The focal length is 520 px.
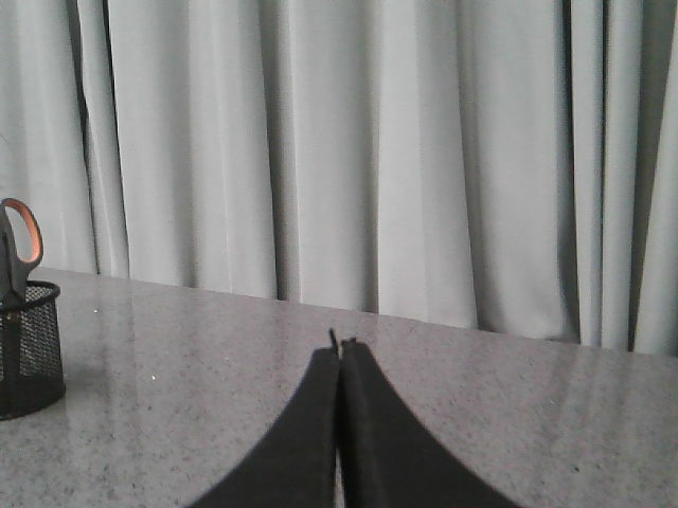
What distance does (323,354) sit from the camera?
10.7 cm

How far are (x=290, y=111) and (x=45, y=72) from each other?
1.392ft

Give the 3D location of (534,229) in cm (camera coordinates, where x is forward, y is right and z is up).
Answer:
(63.5, 23.3, 1.7)

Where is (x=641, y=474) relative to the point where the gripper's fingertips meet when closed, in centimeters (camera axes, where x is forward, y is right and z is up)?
(24.5, 20.6, -12.9)

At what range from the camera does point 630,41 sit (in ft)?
1.826

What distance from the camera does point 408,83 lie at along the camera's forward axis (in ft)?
2.050

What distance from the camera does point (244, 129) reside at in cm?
71.8

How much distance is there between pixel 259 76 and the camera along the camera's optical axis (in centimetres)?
72.1

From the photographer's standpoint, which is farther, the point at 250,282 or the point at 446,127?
the point at 250,282

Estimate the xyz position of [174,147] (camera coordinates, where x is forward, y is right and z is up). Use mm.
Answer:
(796, -258, 146)

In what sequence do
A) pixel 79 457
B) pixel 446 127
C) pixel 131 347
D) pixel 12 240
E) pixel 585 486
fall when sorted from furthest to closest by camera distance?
pixel 446 127 → pixel 131 347 → pixel 12 240 → pixel 79 457 → pixel 585 486

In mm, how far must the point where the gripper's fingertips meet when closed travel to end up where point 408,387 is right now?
389

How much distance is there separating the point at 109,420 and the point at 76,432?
0.025 meters

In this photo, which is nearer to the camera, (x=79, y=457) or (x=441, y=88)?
(x=79, y=457)

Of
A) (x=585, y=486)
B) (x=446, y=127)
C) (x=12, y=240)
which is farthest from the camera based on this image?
(x=446, y=127)

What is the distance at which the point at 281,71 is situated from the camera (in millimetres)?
721

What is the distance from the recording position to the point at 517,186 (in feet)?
2.090

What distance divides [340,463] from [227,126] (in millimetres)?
676

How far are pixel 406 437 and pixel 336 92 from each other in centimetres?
64.6

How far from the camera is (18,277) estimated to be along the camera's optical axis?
0.471 meters

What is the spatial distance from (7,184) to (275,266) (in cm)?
54.6

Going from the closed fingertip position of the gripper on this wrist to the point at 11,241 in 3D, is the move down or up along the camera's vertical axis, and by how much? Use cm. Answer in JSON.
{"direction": "up", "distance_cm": 3.3}

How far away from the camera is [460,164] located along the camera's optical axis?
63.7cm

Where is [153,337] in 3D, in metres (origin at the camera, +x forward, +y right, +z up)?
(0.607, -0.221, -0.110)

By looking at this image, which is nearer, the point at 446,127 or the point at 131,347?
the point at 131,347

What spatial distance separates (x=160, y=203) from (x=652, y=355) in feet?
2.246

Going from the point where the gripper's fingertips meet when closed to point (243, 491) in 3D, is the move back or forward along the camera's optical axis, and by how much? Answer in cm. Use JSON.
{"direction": "back", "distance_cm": 5.4}
